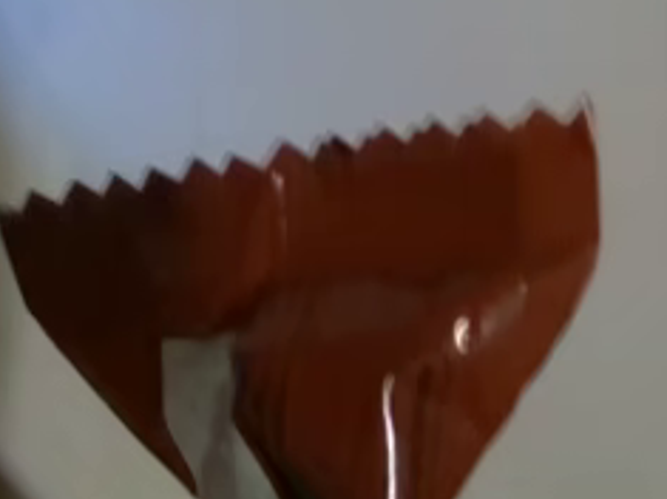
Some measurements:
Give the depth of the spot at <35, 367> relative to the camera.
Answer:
372 millimetres
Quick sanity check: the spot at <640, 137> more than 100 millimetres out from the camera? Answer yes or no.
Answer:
Yes
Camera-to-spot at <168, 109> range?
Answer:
278 millimetres
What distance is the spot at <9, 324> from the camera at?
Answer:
357 millimetres
